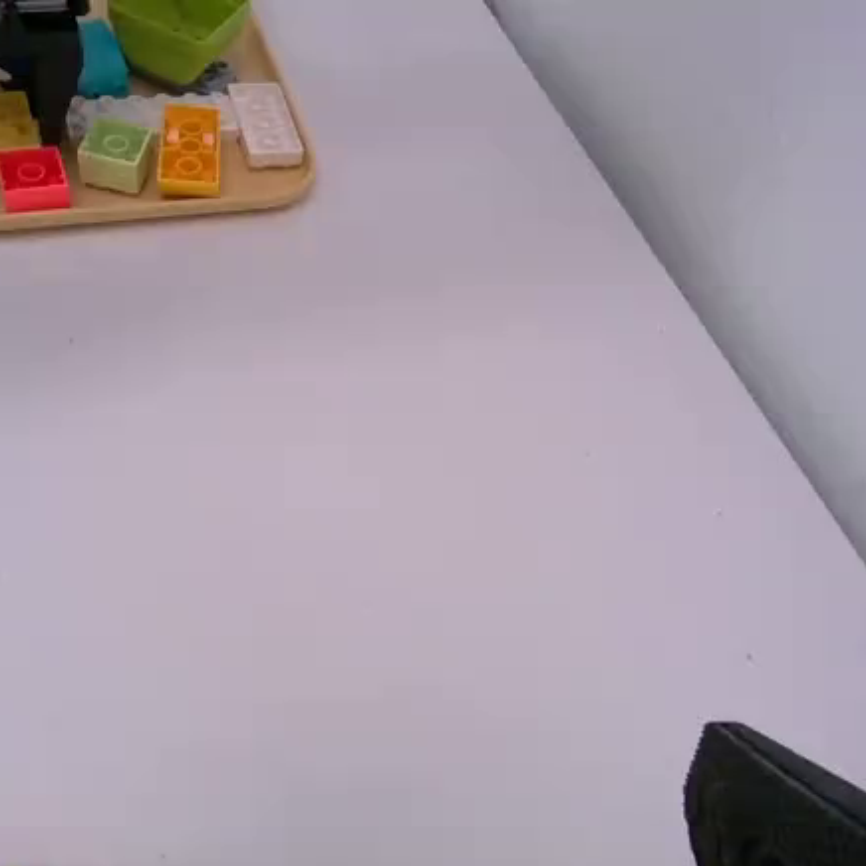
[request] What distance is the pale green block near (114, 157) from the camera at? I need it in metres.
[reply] About 0.409m.
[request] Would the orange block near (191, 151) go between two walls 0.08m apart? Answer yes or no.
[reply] yes
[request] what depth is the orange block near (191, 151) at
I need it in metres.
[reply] The depth is 0.418m.
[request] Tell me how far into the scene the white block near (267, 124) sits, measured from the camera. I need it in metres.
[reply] About 0.456m from the camera.
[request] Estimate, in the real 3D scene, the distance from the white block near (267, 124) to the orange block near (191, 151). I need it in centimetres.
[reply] The distance is about 6.3cm.
